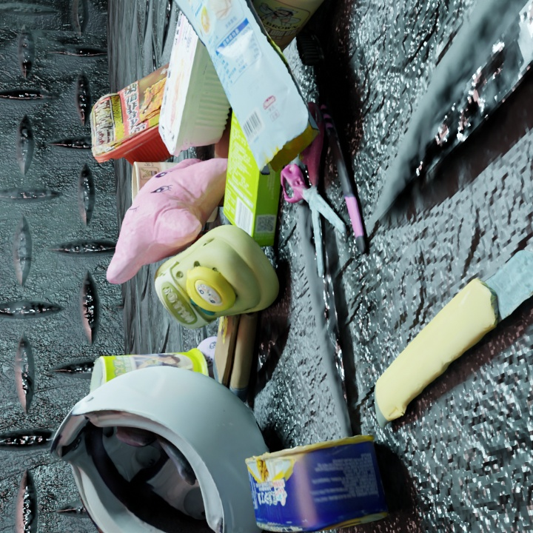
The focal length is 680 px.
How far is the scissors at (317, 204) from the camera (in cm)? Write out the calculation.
Edges: (311, 103), (323, 276)
True size parallel to the image plane ~ 13.5 cm
Size in pixels = sqrt((323 - 311)**2 + (276 - 103)**2) = 173 px
Distance from the camera = focal length * true size / size in pixels = 680 * 13.5 / 173 = 53.1 cm
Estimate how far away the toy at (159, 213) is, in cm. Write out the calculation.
Edges: (207, 159), (120, 284)
True size parallel to the image plane ~ 17.0 cm
Size in pixels = sqrt((207 - 120)**2 + (284 - 159)**2) = 152 px
Distance from the camera = focal length * true size / size in pixels = 680 * 17.0 / 152 = 76.1 cm
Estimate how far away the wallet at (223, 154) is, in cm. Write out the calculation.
Edges: (231, 110), (221, 206)
True size parallel to the image plane ~ 10.8 cm
Size in pixels = sqrt((231 - 221)**2 + (206 - 110)**2) = 97 px
Distance from the camera = focal length * true size / size in pixels = 680 * 10.8 / 97 = 75.7 cm
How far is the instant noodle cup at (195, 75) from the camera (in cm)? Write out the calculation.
Edges: (193, 28), (170, 154)
True size parallel to the image plane ~ 14.4 cm
Size in pixels = sqrt((193 - 170)**2 + (154 - 28)**2) = 128 px
Distance from the camera = focal length * true size / size in pixels = 680 * 14.4 / 128 = 76.5 cm
